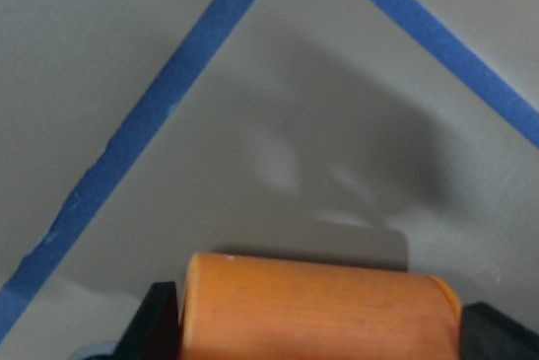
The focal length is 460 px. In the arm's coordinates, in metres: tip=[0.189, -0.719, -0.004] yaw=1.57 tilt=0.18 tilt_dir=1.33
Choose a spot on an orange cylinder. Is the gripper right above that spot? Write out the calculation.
Orange cylinder: at (317, 307)
Spot straight below the gripper: (317, 289)
Error right in the picture ≈ -0.006 m
Error up in the picture ≈ 0.009 m, after correcting for the viewing angle (in raw pixels, the point is below the landing spot)
Picture right, in the arm's axes = (cos(yaw), sin(yaw)) = (cos(1.57), sin(1.57)) = (0.001, 1.000)
Picture up, in the arm's axes = (-sin(yaw), cos(yaw)) = (-1.000, 0.001)
Move = error right × picture right + error up × picture up = -0.006 × (0.001, 1.000) + 0.009 × (-1.000, 0.001) = (-0.009, -0.006) m
New position = tip + move = (0.189, -0.719) + (-0.009, -0.006) = (0.180, -0.725) m
Length of the move = √((-0.009)² + (-0.006)²) = 0.011 m
Lined up (within 0.02 m)? 0.011 < 0.02, so yes
